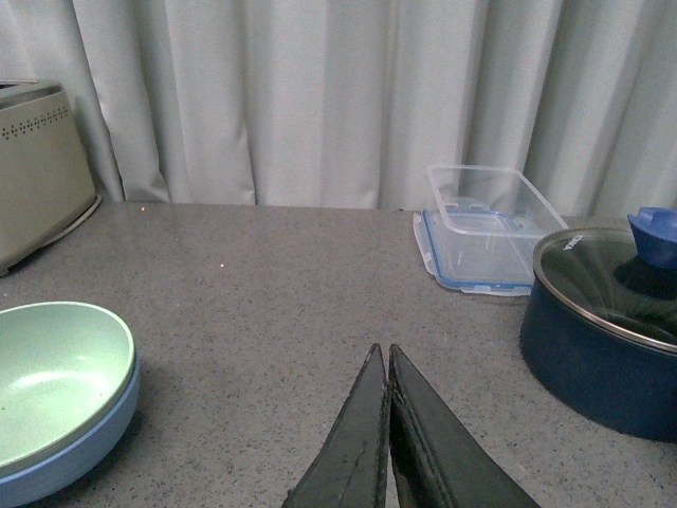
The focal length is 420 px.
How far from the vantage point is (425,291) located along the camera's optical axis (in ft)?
1.54

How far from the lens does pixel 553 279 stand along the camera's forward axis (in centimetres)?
34.5

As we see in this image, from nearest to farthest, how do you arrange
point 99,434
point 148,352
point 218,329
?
point 99,434 < point 148,352 < point 218,329

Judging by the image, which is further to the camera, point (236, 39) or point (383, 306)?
point (236, 39)

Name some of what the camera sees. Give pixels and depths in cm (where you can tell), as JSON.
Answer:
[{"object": "dark blue pot", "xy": [603, 339], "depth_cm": 28.7}, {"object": "clear plastic container", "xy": [487, 227]}]

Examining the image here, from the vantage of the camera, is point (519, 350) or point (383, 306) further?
point (383, 306)

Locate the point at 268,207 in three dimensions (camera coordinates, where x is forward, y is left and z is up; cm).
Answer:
(66.8, 11.2, 8.1)

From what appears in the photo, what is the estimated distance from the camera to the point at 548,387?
0.35 m

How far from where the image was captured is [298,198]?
0.67 m

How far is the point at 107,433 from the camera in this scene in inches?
10.13

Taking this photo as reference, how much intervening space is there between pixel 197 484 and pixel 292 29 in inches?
20.30

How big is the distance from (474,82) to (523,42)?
0.243ft

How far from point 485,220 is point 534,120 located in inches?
6.12

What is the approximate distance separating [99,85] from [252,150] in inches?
8.48

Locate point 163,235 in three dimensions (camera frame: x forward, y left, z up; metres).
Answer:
(0.587, 0.245, 0.033)

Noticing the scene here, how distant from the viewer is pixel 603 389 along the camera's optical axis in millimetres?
304

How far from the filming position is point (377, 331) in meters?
0.41

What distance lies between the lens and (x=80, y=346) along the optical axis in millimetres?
332
